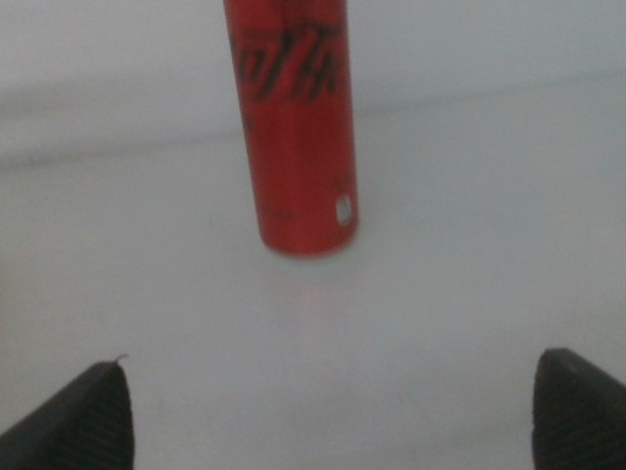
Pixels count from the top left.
Operator: From the camera, how far is the spot at pixel (187, 343), in cm?
Robot: 30.7
Operator: Estimate the camera's range to the spot at pixel (292, 203). (in cm)
Robot: 32.3
Operator: The spot at pixel (396, 19) — depth, in cm?
Robot: 48.4
Operator: Please identify which of the spot at pixel (507, 438) and the spot at pixel (37, 111) is nearest the camera.
Robot: spot at pixel (507, 438)
